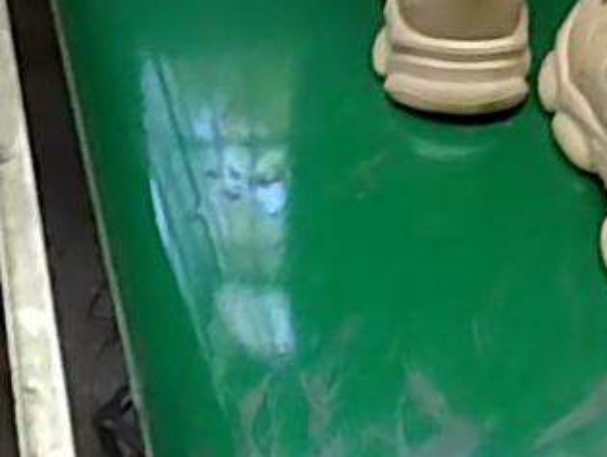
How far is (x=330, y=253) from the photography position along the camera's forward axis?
66.9 cm

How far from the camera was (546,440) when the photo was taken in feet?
1.85

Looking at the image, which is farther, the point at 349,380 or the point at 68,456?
the point at 68,456

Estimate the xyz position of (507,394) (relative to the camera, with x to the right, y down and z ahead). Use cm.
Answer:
(10.3, 8.4, 58.0)

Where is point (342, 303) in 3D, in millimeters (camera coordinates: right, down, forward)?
(21, 41, 636)

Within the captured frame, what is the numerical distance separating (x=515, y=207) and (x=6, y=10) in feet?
1.86

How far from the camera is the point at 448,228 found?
0.68m

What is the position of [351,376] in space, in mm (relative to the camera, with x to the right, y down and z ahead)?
(25, 76, 592)

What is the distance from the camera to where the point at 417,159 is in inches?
28.83

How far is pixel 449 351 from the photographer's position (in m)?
0.60

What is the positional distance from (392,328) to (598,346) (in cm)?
11.0

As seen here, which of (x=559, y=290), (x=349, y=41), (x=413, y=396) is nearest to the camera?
(x=413, y=396)

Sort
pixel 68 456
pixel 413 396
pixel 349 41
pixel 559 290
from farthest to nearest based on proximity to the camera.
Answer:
1. pixel 349 41
2. pixel 68 456
3. pixel 559 290
4. pixel 413 396

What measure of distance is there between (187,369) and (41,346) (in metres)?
0.17

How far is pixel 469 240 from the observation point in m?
0.67

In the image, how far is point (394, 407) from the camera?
0.57 m

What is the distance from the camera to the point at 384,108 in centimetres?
77.4

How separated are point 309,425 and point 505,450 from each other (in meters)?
0.10

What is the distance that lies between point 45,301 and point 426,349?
1.001 ft

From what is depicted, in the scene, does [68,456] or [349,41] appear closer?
[68,456]

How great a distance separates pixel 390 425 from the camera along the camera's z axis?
56.5 centimetres

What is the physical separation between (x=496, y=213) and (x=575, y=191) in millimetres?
54
